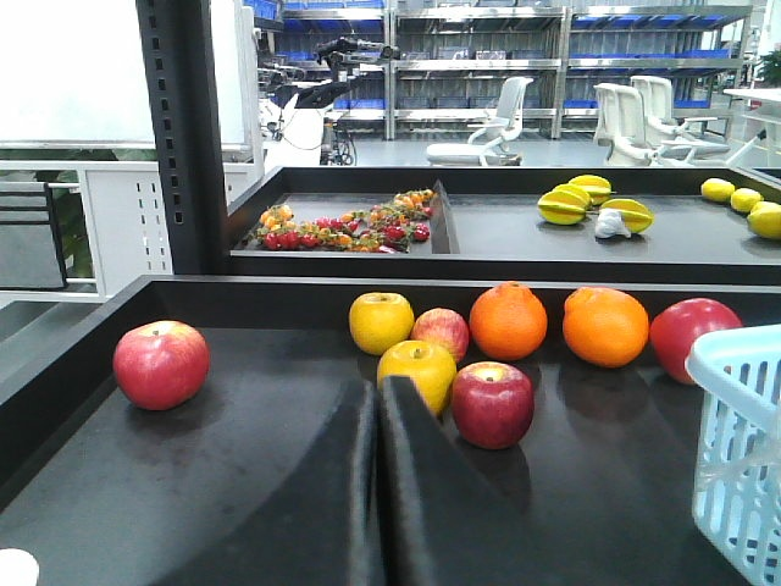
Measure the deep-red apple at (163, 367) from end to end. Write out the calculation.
Real size ≈ 8.9 cm
Edges: (150, 324), (175, 406)
Apparent size = √((175 - 150)² + (406 - 324)²) = 86 px
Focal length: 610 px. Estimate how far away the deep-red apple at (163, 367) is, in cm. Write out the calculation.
Distance = focal length · real size / apparent size = 610 · 8.9 / 86 = 63.1 cm
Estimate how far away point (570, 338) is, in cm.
73.0
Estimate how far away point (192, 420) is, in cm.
63.6
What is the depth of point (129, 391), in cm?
61.8
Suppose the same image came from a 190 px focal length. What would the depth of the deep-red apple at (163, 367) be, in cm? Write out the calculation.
Distance = focal length · real size / apparent size = 190 · 8.9 / 86 = 19.7 cm
